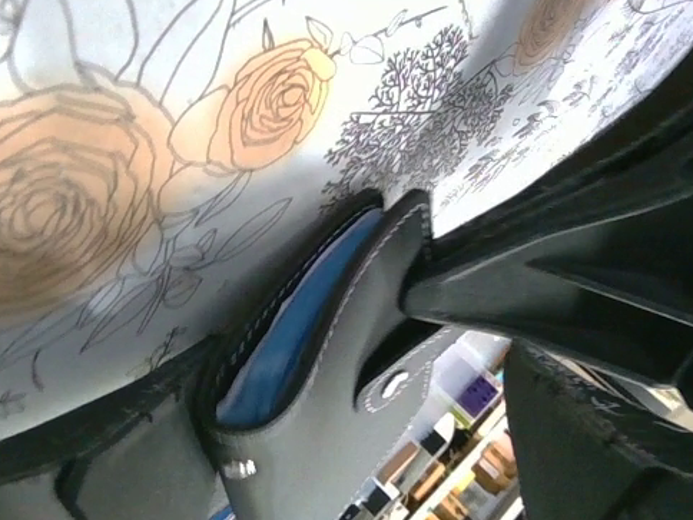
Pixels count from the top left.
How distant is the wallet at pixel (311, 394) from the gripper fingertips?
2.6 cm
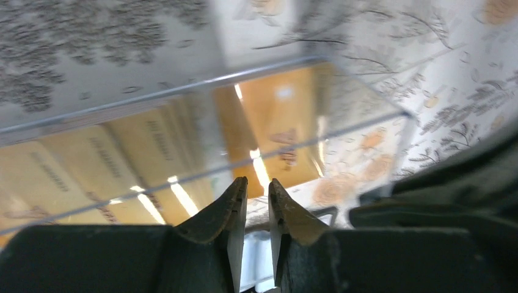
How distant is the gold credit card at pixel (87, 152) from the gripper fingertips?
8.8 cm
